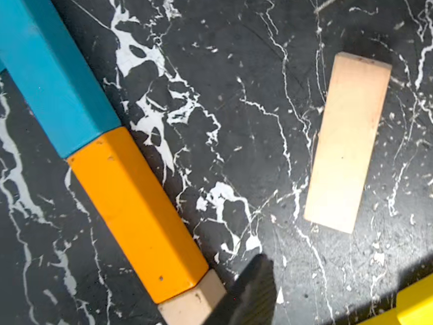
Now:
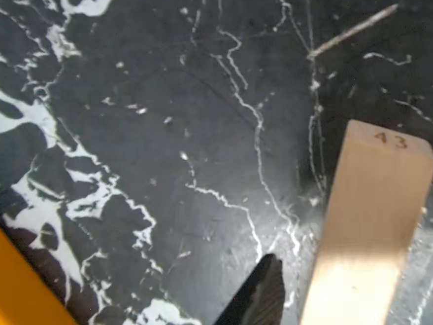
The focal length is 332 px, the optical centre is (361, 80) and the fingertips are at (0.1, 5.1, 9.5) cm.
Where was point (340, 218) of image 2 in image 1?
[332, 108]
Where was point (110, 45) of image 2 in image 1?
[198, 9]
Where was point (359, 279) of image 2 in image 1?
[345, 151]
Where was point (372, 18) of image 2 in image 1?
out of view
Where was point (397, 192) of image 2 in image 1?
[367, 90]
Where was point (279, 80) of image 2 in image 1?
[297, 27]
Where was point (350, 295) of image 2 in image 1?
[340, 163]
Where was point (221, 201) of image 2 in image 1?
[261, 110]
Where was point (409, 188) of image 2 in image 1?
[375, 88]
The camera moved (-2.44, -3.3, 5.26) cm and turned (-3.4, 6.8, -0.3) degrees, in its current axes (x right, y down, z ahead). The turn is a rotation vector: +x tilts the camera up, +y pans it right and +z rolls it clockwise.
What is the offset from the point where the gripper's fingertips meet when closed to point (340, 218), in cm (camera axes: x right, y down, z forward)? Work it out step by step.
Match in image 1: (332, 108)
Lens distortion: small
With the camera's turn undone = (332, 108) rotated by (3.4, -6.8, 0.3) degrees = (292, 88)
Shift in y = 88 - 218 = -130 px
Pixels from centre = 88 - 80 = 8 px
Depth = (focal length × move down - pixels from centre × move ahead) / shift = (332 × (-3.3) - 8 × 5.26) / (-130) = (-1095.6 - 42.08) / (-130) = -1137.68 / (-130) = 8.8 cm
Right of the camera ≈ -0.6 cm
Down from the camera ≈ 3.4 cm
From the fingertips = (right, down, depth) - fingertips = (-0.6, 3.4, 8.8) - (0.1, 5.1, 9.5) = (-0.7, -1.7, -0.7) cm
Between the fingers? no
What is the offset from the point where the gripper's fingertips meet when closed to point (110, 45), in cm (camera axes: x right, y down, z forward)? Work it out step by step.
Match in image 1: (198, 9)
Lens distortion: small, but non-square pixels can throw off triangulation
Estimated depth ≈ 10.0 cm
Right of the camera = (x - centre x) × depth / focal length = (110 - 361) × 10.0 / 332 = -7.6 cm
Down from the camera = (y - centre y) × depth / focal length = (45 - 80) × 10.0 / 332 = -1.1 cm
From the fingertips = (right, down, depth) - fingertips = (-7.6, -1.1, 10.0) - (0.1, 5.1, 9.5) = (-7.7, -6.2, 0.5) cm
Between the fingers? no
